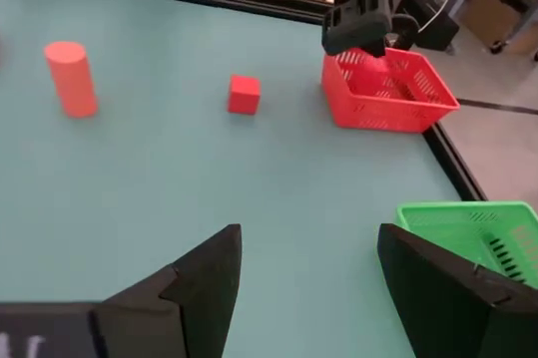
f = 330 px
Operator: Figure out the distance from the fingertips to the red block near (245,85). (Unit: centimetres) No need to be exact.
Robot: Approx. 26 centimetres.
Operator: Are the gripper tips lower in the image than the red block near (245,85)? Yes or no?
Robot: Yes.
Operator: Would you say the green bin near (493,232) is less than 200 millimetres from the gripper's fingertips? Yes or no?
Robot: No.
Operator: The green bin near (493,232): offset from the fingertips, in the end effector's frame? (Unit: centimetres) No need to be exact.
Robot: Right by 20 centimetres; down by 10 centimetres; forward by 19 centimetres.
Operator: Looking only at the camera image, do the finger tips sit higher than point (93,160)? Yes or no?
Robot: No.
